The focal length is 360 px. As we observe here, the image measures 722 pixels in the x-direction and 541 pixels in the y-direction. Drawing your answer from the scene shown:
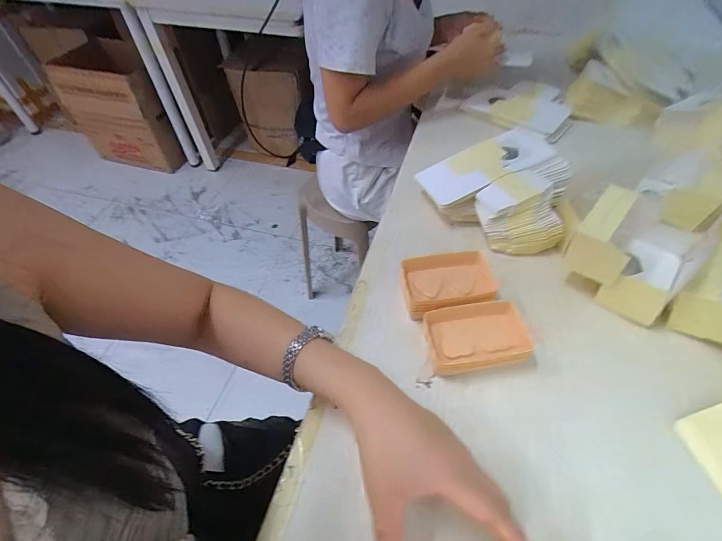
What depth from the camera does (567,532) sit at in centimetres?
29.8

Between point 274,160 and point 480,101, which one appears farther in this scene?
point 274,160

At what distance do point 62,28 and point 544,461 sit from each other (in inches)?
99.93

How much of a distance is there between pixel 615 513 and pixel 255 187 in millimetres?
1694

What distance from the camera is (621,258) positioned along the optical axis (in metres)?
0.37

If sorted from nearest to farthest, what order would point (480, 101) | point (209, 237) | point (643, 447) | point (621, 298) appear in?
1. point (643, 447)
2. point (621, 298)
3. point (480, 101)
4. point (209, 237)

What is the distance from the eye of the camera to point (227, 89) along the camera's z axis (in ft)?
6.34

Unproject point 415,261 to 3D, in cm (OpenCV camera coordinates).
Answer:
(6.6, -1.0, 44.4)

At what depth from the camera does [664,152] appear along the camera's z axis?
0.58 metres

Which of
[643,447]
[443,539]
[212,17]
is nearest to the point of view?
[443,539]

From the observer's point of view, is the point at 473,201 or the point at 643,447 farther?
the point at 473,201

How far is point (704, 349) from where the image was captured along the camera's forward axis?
1.268ft

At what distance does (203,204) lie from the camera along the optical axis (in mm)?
1722

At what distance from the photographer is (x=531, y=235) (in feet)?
1.52

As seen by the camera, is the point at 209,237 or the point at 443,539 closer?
the point at 443,539

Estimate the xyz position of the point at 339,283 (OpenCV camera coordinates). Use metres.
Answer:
(-0.081, 0.050, 1.397)

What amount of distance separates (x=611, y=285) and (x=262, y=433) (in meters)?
0.48

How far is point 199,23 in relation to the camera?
126.3cm

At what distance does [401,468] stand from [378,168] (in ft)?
2.21

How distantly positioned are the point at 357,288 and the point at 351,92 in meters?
0.36

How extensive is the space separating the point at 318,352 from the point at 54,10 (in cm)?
246.1

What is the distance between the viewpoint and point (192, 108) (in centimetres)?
167.7

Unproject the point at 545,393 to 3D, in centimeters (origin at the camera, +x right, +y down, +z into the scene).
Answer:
(18.6, 12.4, 36.7)
